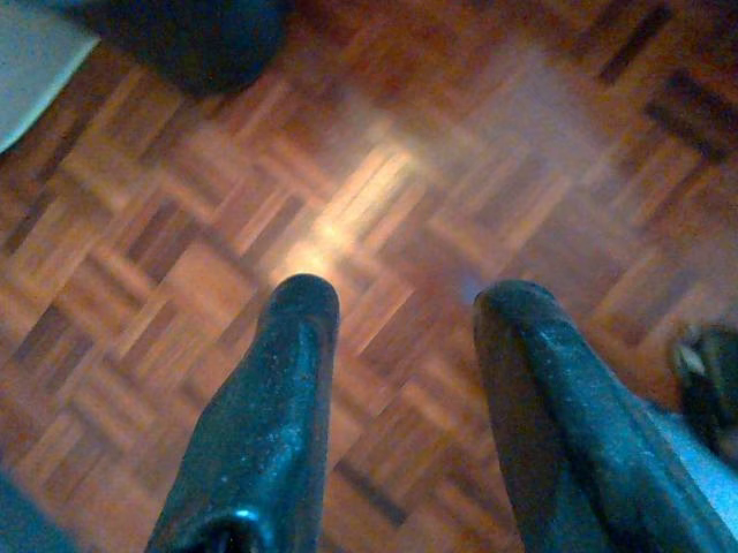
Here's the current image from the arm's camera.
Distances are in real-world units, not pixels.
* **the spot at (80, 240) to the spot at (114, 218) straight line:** 2.8in
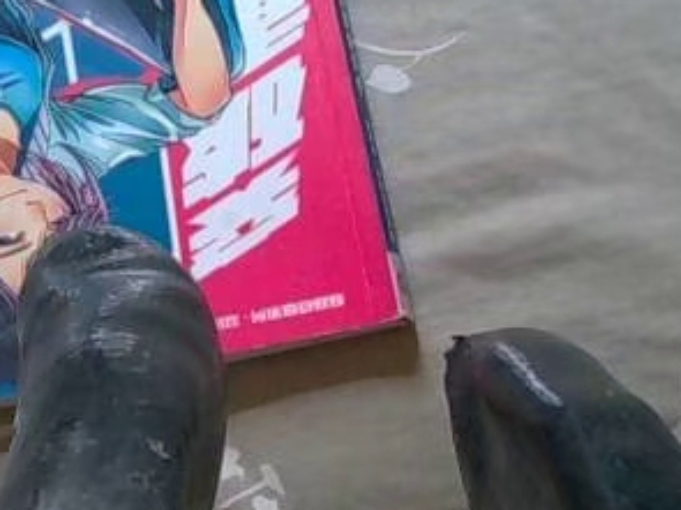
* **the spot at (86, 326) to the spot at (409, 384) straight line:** 6.9in
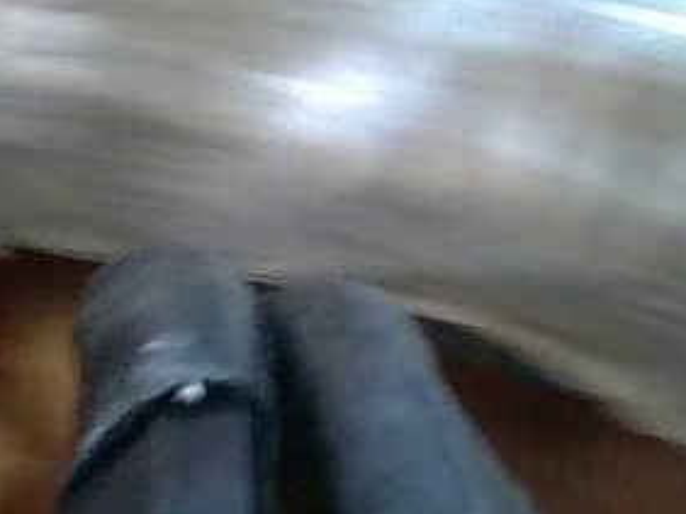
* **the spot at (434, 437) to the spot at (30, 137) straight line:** 11.1in
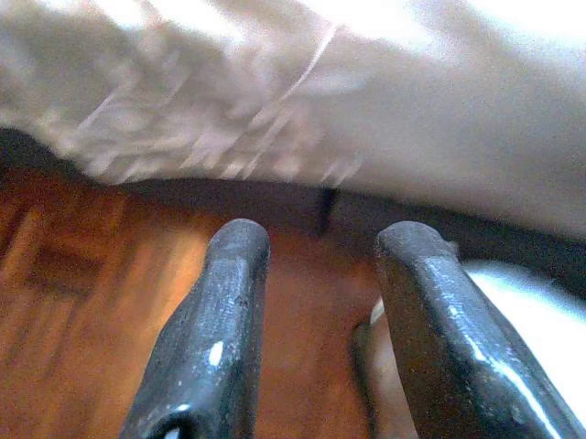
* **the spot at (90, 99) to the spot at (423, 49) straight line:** 9.7in
